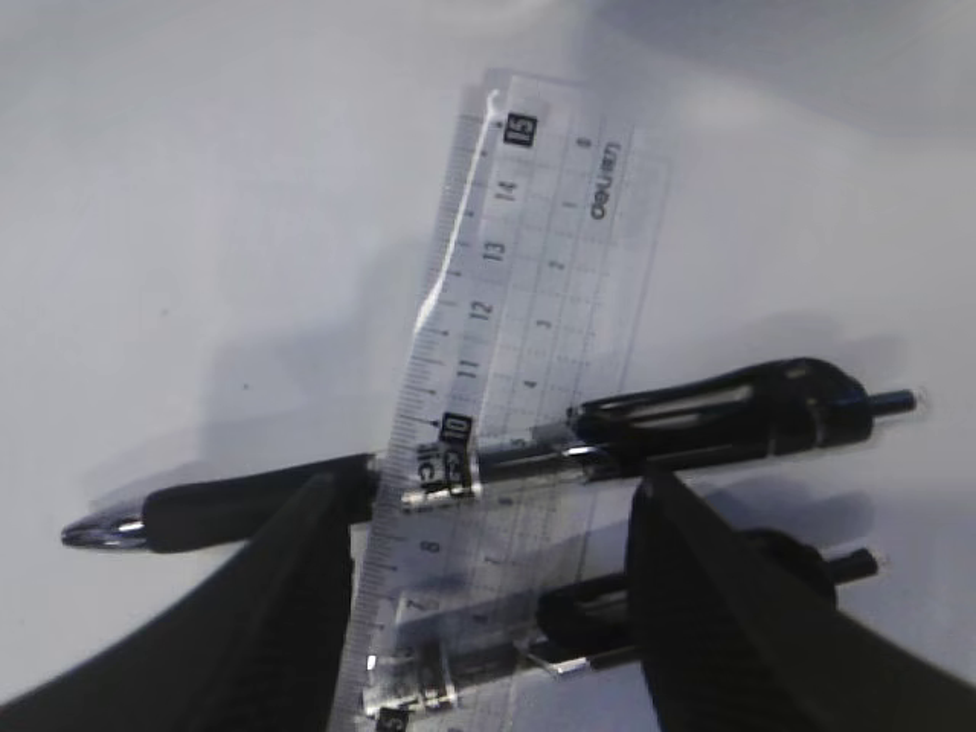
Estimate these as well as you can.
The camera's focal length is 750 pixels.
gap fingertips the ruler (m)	0.05
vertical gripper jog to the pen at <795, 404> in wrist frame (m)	0.01 up
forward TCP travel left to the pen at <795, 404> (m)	0.01
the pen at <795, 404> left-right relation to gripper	right
